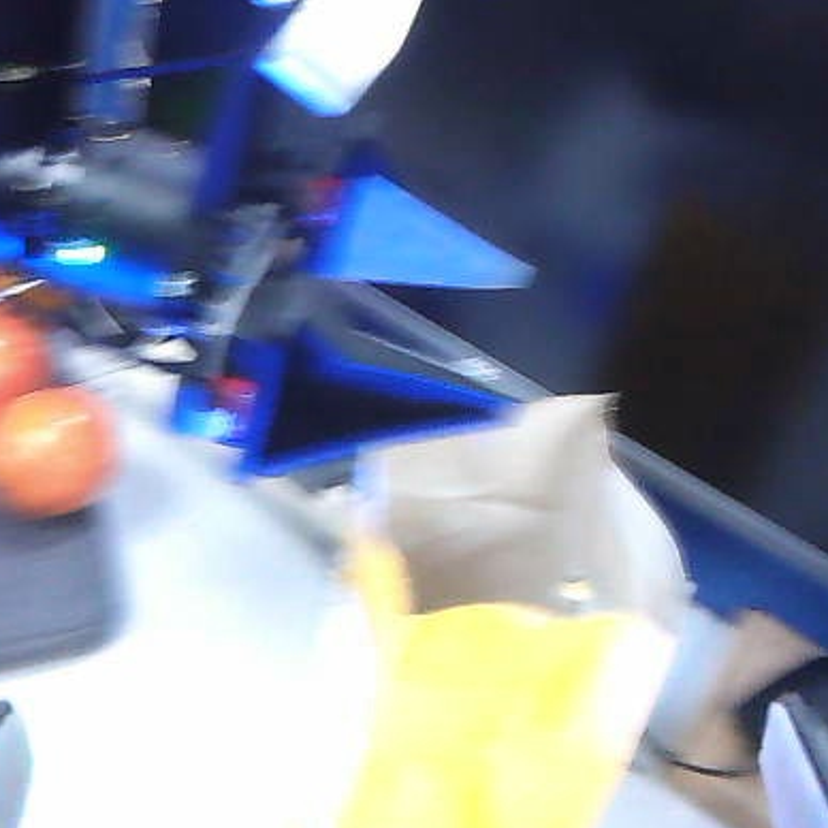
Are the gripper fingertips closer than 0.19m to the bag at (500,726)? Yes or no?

No.

